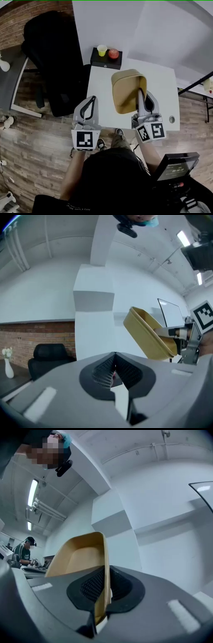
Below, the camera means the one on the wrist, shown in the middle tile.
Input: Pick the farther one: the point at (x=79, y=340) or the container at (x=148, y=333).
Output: The point at (x=79, y=340)
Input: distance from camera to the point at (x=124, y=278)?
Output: About 39.9 inches
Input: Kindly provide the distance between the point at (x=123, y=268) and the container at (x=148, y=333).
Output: About 65.9 inches
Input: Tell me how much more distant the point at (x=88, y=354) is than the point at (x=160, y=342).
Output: About 17.8 inches
